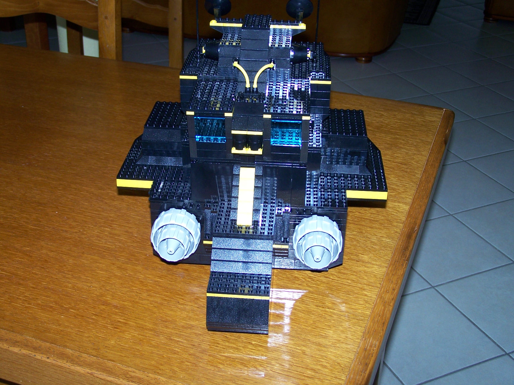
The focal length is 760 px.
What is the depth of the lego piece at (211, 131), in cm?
79.4
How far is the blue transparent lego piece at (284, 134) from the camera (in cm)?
79.0
